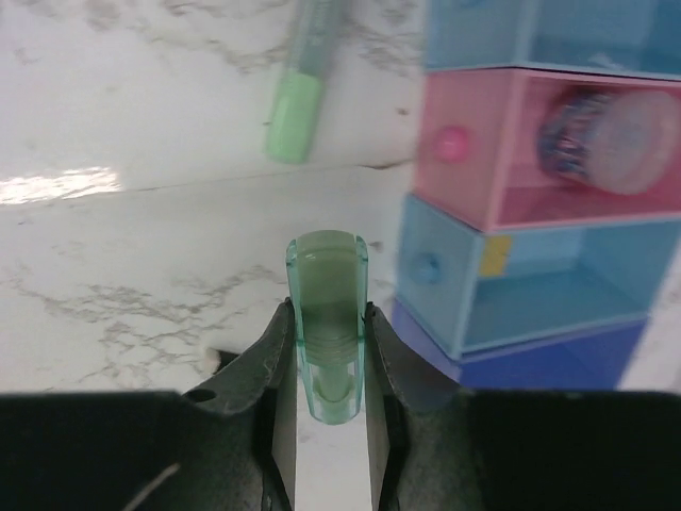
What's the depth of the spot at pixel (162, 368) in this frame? Approximately 25.7 centimetres.
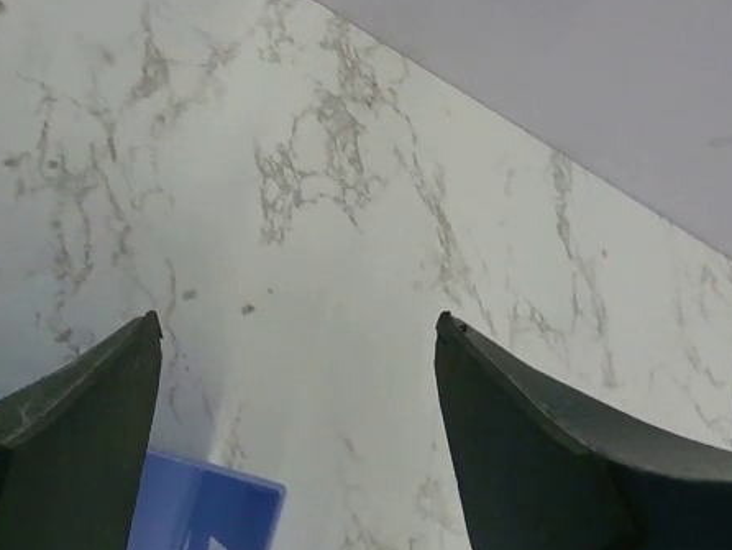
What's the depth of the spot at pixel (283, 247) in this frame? Approximately 30.9 centimetres.
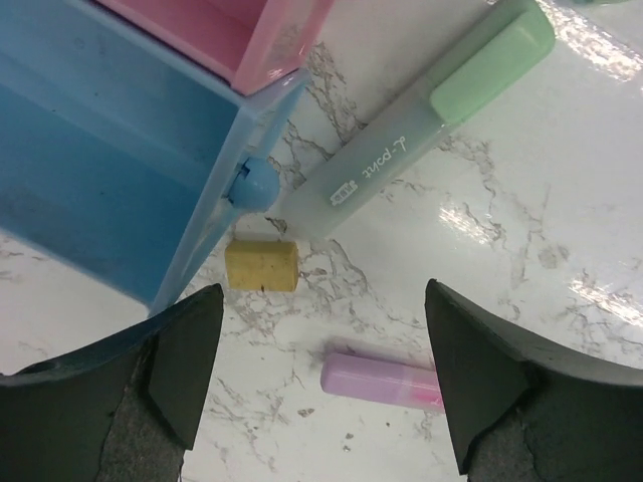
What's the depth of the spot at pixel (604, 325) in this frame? Approximately 19.5 centimetres.
